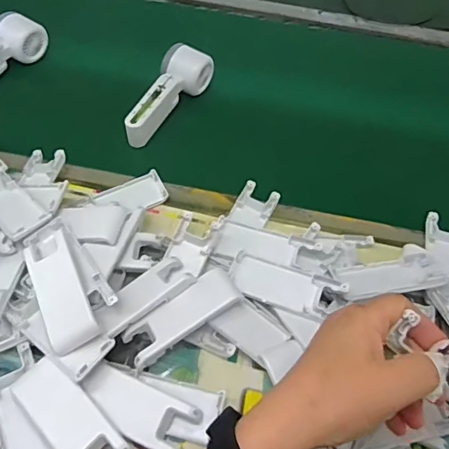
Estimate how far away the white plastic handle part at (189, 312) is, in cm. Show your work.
Edge pixels: (134, 367), (239, 291)
Actual size ≈ 11.1 cm
Size in pixels = √((239 - 134)² + (367 - 291)²) = 130 px
Focal length ≈ 490 px
Depth = focal length · actual size / size in pixels = 490 · 11.1 / 130 = 41.8 cm
